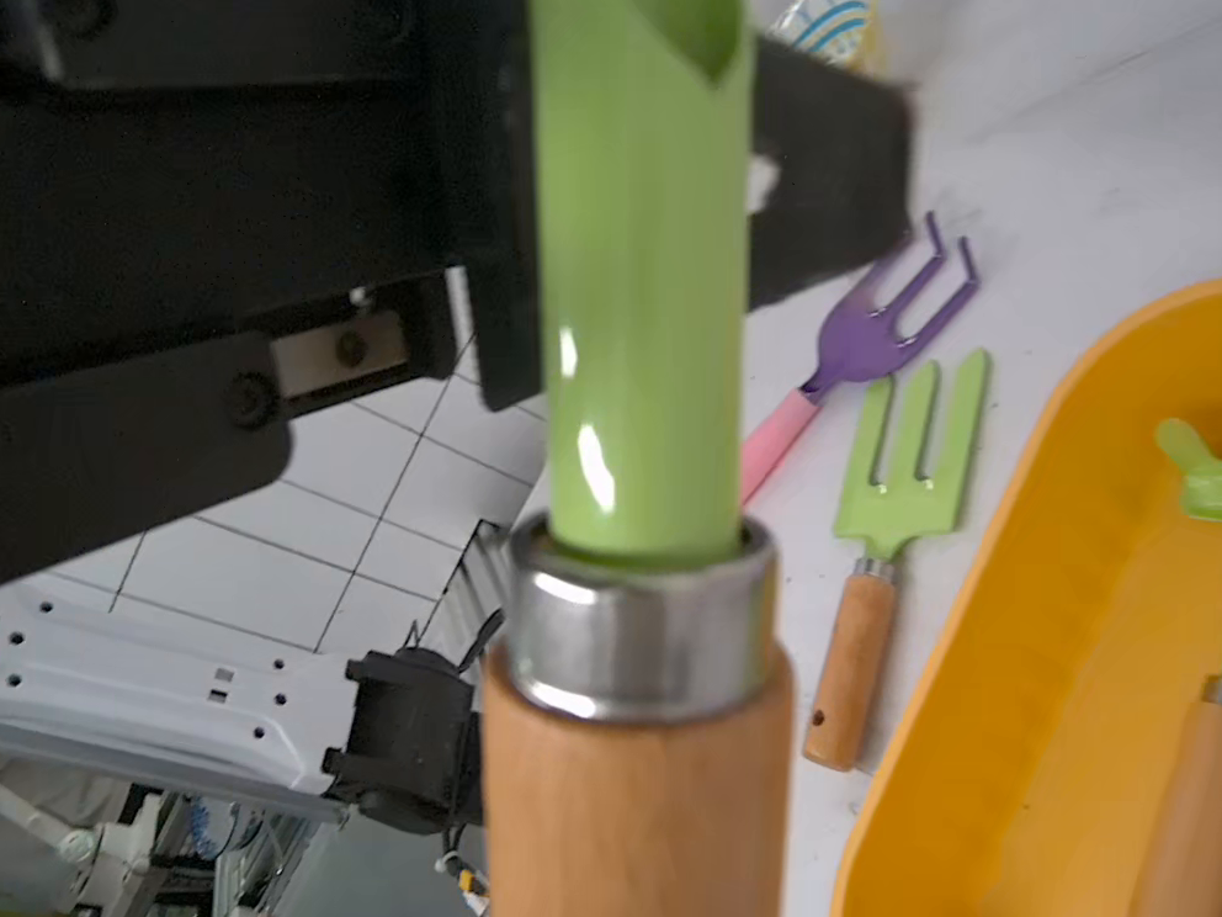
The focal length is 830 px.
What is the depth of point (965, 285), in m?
0.41
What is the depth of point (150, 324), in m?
0.09
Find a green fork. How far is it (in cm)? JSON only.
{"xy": [901, 507], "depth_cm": 39.7}
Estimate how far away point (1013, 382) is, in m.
0.37
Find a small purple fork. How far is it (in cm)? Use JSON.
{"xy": [859, 348], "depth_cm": 46.3}
